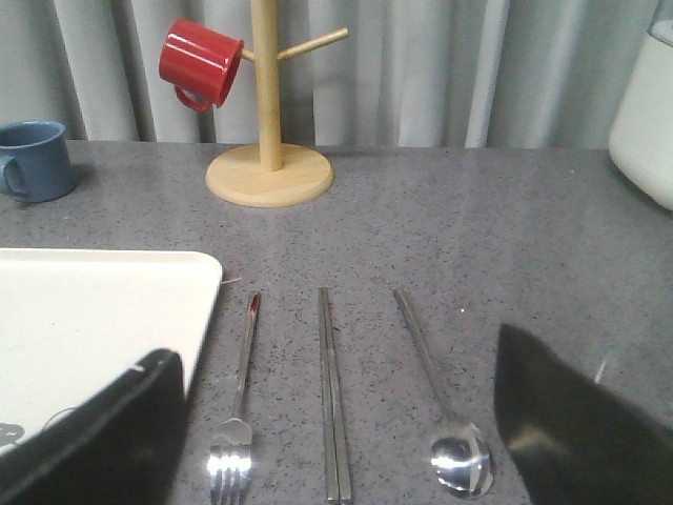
* **fingertip plane to the spoon:** 0.149m
* **forward gripper travel left to the white plate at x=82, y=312:** 0.267m
* **side offset from the gripper to the white plate:** Left 0.204m
* **TCP line-up move for the fork at x=229, y=462:** Left 0.065m, then down 0.158m
* **the spoon lateral displacement from the jaws:** Right 0.073m
* **the fork at x=229, y=462 distance to camera:** 0.305m
